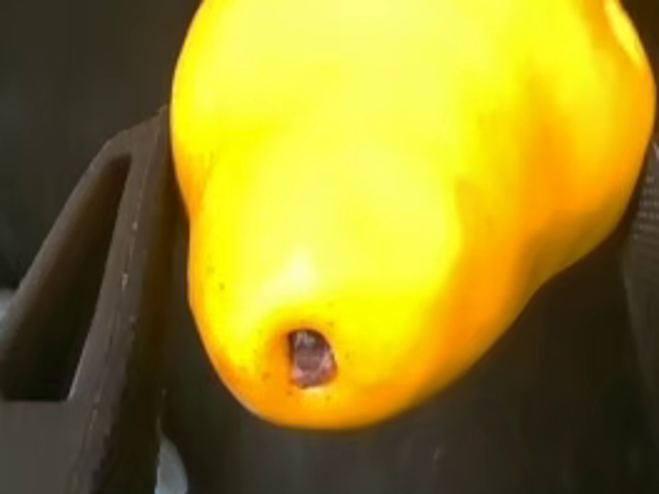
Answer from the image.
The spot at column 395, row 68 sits 89 mm from the camera.
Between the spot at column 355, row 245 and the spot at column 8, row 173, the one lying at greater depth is the spot at column 8, row 173.
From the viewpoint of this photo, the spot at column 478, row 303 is 88 mm away.
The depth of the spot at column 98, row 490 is 79 mm.
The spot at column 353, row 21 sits 93 mm from the camera.
